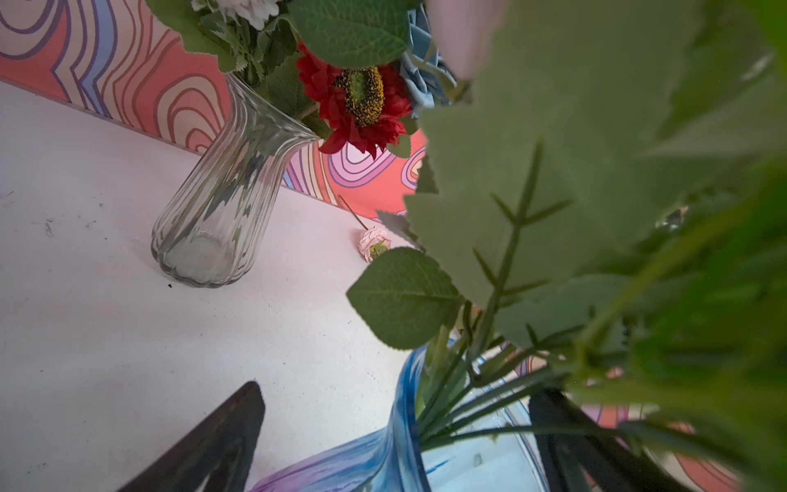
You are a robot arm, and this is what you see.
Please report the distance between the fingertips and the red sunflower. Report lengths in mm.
The gap is 177 millimetres.
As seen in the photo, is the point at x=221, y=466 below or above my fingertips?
The point at x=221, y=466 appears below the fingertips in the photo.
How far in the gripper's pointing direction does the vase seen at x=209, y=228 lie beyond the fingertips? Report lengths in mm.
Roughly 192 millimetres ahead of the tips.
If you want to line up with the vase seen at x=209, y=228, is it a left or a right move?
I'd say left.
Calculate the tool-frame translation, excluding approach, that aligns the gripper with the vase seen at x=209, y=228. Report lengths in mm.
The gripper should go 187 millimetres to the left and 26 millimetres down.
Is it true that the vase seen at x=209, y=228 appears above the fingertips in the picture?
Yes.
